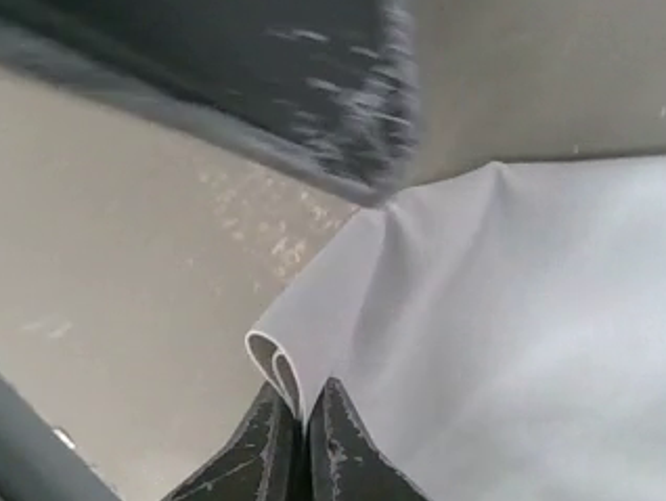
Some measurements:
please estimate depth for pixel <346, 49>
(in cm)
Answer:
around 9.1 cm
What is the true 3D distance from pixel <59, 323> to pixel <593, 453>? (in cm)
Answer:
around 11.9 cm
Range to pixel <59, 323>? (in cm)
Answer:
around 18.4 cm
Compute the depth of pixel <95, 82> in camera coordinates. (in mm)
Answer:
around 78 mm
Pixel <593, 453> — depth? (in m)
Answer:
around 0.165 m
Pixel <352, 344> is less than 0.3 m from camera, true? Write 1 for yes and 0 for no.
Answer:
1
